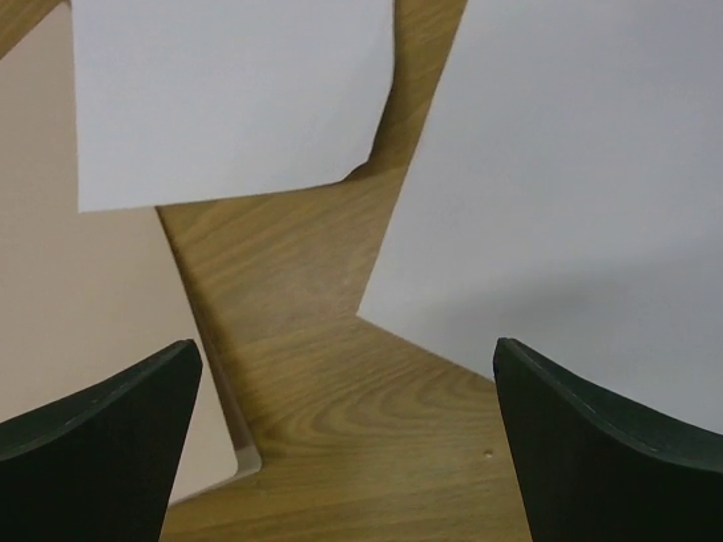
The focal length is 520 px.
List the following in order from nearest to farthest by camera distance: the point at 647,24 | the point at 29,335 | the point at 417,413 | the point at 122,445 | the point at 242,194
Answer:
the point at 122,445
the point at 647,24
the point at 417,413
the point at 242,194
the point at 29,335

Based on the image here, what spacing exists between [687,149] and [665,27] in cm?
4.8

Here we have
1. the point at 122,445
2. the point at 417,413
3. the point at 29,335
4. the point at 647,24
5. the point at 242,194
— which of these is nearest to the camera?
the point at 122,445

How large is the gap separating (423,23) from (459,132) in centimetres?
5.3

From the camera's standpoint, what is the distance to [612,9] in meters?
0.207

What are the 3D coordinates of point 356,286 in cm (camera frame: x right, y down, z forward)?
(-0.2, 0.8, 25.6)

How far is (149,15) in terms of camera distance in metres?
0.299

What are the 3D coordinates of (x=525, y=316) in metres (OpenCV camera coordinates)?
(0.071, 0.020, 0.226)

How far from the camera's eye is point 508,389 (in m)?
0.135

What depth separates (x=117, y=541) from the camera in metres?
0.099

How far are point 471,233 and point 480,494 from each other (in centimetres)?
12.0

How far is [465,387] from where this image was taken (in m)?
0.237

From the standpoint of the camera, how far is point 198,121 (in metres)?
0.288

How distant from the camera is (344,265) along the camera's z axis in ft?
0.848

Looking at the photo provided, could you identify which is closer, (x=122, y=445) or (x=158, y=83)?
(x=122, y=445)

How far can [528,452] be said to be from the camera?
0.119 metres

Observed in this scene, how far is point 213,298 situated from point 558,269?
0.597 feet

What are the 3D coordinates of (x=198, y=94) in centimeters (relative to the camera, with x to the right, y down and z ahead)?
(-8.9, -9.6, 28.8)

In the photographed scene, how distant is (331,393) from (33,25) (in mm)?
305

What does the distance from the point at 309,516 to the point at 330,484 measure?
2.4 centimetres

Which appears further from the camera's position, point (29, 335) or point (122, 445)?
point (29, 335)

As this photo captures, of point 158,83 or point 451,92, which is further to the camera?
point 158,83

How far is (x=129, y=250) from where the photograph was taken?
1.027ft
